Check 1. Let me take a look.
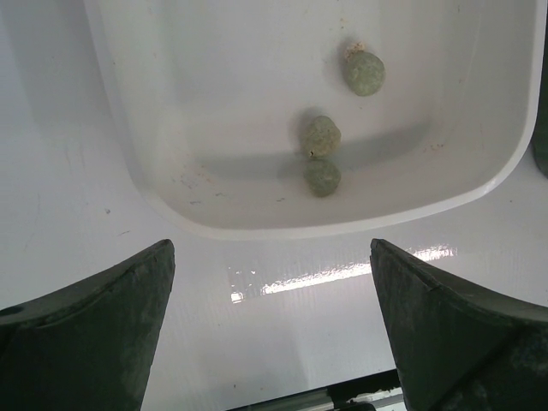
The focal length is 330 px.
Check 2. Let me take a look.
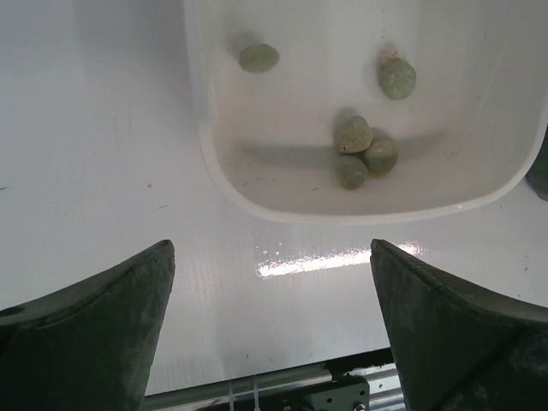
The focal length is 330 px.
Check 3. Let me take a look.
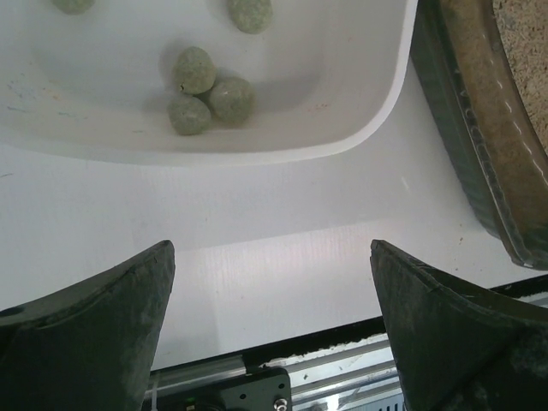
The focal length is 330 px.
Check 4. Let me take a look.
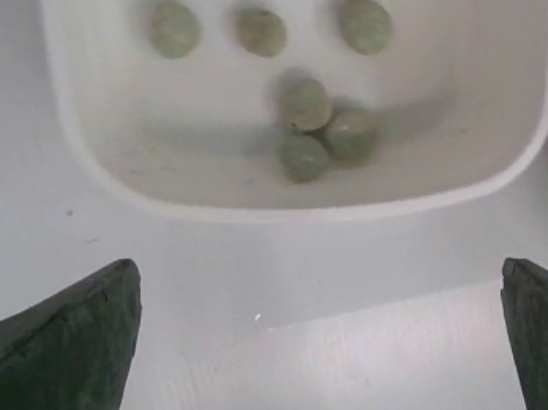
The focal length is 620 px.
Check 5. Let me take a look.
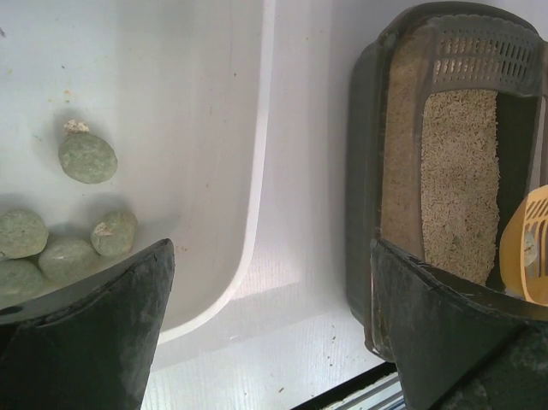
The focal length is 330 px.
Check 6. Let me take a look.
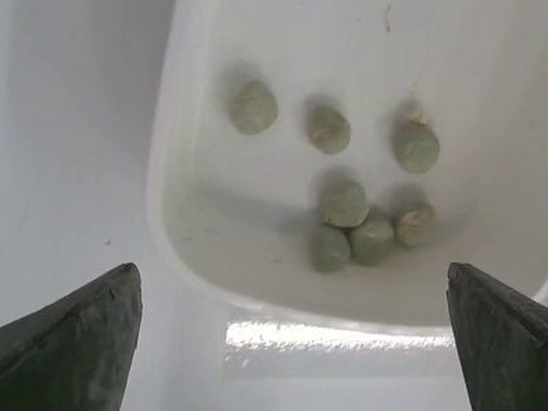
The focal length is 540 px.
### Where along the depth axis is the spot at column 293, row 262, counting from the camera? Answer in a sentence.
Seen from the camera, the spot at column 293, row 262 lies at a depth of 37.6 centimeters.

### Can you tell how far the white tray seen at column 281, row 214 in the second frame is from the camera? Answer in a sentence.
From the lens, the white tray seen at column 281, row 214 in the second frame is about 23.1 centimeters away.

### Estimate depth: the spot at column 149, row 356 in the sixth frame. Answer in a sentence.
The spot at column 149, row 356 in the sixth frame is at a depth of 38.6 centimeters.

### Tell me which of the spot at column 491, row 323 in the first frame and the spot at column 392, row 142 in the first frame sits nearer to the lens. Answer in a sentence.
Comparing how far the spot at column 491, row 323 in the first frame and the spot at column 392, row 142 in the first frame are from the camera, the nearer is the spot at column 491, row 323 in the first frame.

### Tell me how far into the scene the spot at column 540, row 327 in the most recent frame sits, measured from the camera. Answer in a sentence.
The camera sees the spot at column 540, row 327 in the most recent frame at a depth of 9.3 centimeters.

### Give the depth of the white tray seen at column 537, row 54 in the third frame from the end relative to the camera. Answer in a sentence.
From the lens, the white tray seen at column 537, row 54 in the third frame from the end is about 34.7 centimeters away.

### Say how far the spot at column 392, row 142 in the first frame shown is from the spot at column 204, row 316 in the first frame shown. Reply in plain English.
Straight-line distance, the spot at column 392, row 142 in the first frame shown to the spot at column 204, row 316 in the first frame shown: 23.0 centimeters.

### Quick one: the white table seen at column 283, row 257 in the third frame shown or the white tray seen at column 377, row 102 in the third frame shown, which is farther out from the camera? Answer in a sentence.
Of the white tray seen at column 377, row 102 in the third frame shown and the white table seen at column 283, row 257 in the third frame shown, the more remote from the camera is the white table.

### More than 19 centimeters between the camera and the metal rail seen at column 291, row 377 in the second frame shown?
yep

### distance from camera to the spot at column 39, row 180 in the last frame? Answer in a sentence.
Relative to the camera, the spot at column 39, row 180 in the last frame sits at a depth of 33.9 centimeters.

